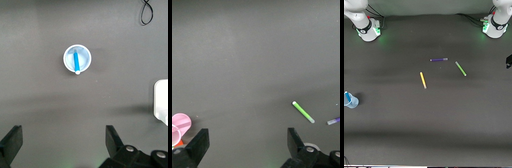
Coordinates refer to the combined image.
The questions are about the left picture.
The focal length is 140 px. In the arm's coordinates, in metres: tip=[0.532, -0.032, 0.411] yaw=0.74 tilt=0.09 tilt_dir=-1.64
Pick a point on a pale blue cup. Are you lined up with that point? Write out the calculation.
Pale blue cup: pixel (84, 59)
Where the gripper would land: (73, 76)
Error right in the picture ≈ 0.042 m
Error up in the picture ≈ 0.068 m
Picture right, in the arm's axes = (cos(yaw), sin(yaw)) = (cos(0.74), sin(0.74)) = (0.738, 0.674)
Picture up, in the arm's axes = (-sin(yaw), cos(yaw)) = (-0.674, 0.738)
Move = error right × picture right + error up × picture up = 0.042 × (0.738, 0.674) + 0.068 × (-0.674, 0.738) = (-0.015, 0.078) m
New position = tip + move = (0.532, -0.032) + (-0.015, 0.078) = (0.517, 0.046) m
Length of the move = √((-0.015)² + 0.078²) = 0.079 m
Lined up (within 0.02 m)? 0.079 ≥ 0.02, so no
